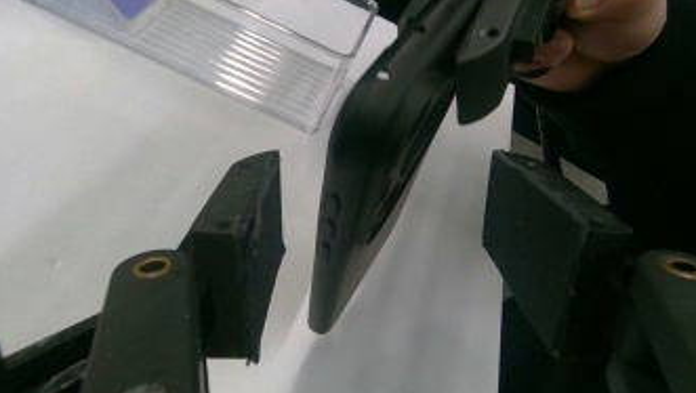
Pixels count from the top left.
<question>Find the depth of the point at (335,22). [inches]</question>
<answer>18.0 in</answer>
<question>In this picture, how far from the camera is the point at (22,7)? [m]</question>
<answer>0.316 m</answer>
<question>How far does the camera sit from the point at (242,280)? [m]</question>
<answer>0.077 m</answer>
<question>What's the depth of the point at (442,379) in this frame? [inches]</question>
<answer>10.2 in</answer>
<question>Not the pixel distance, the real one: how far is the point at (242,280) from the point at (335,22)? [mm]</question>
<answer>426 mm</answer>
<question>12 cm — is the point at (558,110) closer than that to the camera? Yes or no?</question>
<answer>No</answer>
